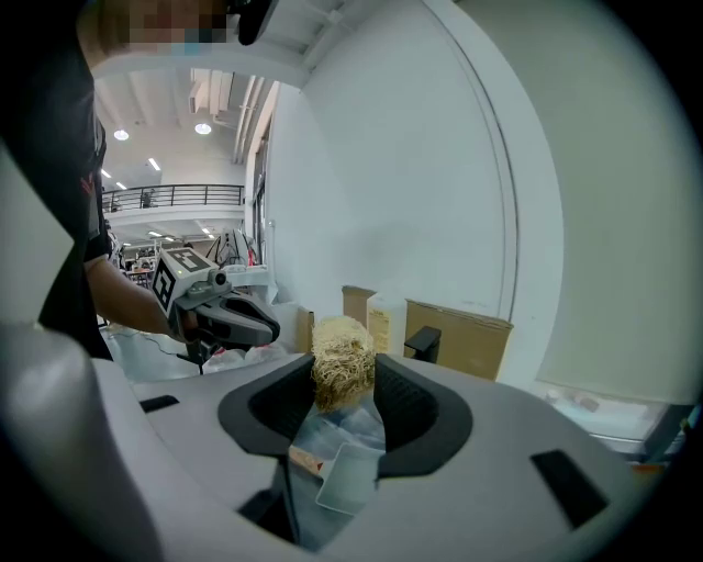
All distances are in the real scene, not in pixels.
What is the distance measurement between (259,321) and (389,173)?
0.563m

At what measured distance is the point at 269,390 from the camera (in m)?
0.062

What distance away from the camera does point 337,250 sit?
76.9 centimetres

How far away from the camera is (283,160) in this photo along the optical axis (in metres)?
1.379

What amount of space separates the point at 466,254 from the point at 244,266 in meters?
1.386

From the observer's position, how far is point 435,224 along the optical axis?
1.319 feet

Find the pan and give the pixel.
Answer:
[346,478]

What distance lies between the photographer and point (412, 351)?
43.4cm

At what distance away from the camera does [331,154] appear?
2.453 ft

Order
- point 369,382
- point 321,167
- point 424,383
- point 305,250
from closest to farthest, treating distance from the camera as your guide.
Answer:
point 424,383
point 369,382
point 321,167
point 305,250

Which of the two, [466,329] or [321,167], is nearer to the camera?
[466,329]

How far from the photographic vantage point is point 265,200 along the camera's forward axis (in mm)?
1908

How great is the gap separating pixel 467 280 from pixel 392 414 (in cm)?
38.0

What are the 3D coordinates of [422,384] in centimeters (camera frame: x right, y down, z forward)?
(3.4, 5.0, 6.5)

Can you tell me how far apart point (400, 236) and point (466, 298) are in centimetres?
26.0

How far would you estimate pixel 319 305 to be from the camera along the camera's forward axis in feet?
3.211

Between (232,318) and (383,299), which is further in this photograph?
(383,299)

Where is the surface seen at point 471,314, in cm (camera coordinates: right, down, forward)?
(28.0, 8.7, 32.1)

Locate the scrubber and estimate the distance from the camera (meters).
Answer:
[343,374], 0.098 meters
